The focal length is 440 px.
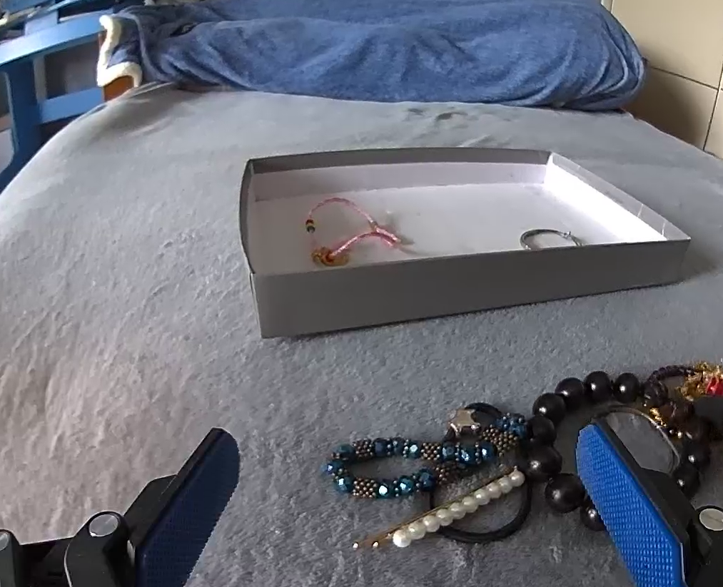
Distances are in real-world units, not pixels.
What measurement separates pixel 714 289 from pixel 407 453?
0.285 m

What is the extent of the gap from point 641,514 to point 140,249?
0.321 m

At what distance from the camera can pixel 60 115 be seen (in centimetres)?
138.7

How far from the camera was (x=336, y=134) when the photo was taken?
1.829ft

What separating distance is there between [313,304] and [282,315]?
0.016 metres

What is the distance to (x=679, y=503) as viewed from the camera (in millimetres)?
63

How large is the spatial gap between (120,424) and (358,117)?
58.8cm

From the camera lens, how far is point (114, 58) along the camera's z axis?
31.22 inches

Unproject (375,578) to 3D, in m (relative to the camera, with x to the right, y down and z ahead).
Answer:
(0.002, 0.088, 0.115)

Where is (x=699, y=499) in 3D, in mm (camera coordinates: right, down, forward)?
(134, 83, 124)

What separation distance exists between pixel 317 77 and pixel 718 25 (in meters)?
1.462

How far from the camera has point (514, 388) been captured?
7.31 inches

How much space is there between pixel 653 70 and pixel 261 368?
6.586 feet

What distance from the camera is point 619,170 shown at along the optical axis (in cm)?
52.1

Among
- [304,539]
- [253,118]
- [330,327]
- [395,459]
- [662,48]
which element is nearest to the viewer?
[304,539]

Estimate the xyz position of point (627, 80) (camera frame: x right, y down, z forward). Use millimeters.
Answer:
(663, -562, 881)

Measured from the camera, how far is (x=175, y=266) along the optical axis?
27.2cm

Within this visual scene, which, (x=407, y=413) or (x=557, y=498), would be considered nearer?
(x=557, y=498)

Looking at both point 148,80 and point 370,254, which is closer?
point 370,254

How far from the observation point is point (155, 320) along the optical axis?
224 mm

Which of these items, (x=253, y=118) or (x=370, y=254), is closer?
(x=370, y=254)

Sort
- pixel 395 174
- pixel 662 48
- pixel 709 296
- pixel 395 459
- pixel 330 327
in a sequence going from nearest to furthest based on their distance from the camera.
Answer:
pixel 395 459, pixel 330 327, pixel 709 296, pixel 395 174, pixel 662 48

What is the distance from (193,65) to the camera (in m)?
0.868
